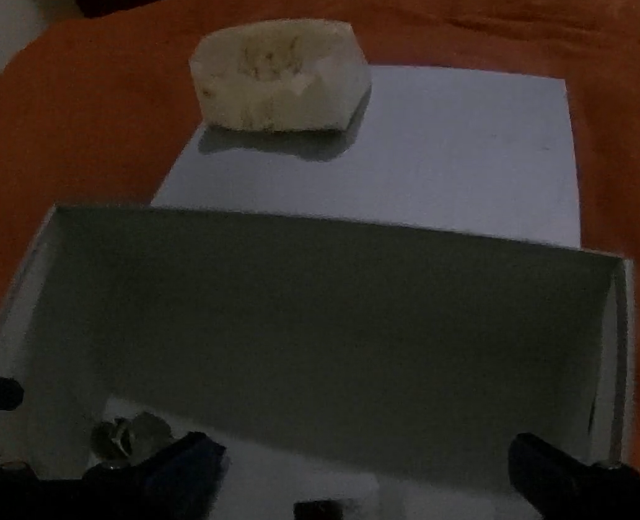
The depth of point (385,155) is 39.4 centimetres.
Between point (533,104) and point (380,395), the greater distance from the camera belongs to point (533,104).
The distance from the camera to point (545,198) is 32.6 centimetres.
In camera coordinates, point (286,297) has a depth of 30.4 centimetres.
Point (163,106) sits 62.5 centimetres from the camera.
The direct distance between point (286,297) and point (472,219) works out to 15.1 centimetres.
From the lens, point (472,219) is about 33.4 centimetres away.
